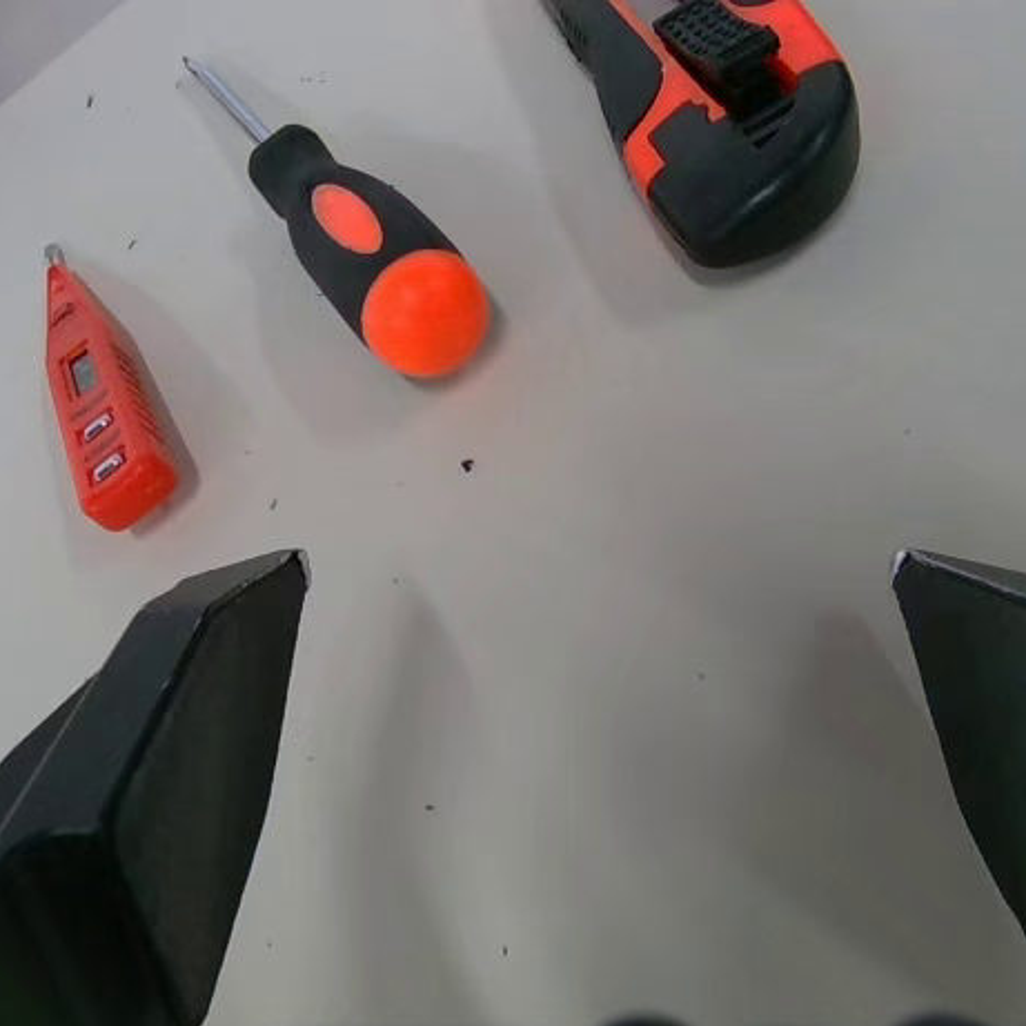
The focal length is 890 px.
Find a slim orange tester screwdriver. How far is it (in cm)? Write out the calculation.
Position in the image: (116, 450)
Edges: (53, 398), (140, 369)
Span in pixels = √((140 - 53)² + (398 - 369)²) = 92 px
True span ≈ 1.8 cm
Distance = focal length × true span / span in pixels = 890 × 1.8 / 92 = 17.4 cm
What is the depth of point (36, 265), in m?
0.221
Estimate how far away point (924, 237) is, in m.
0.131
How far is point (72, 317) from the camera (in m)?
0.193
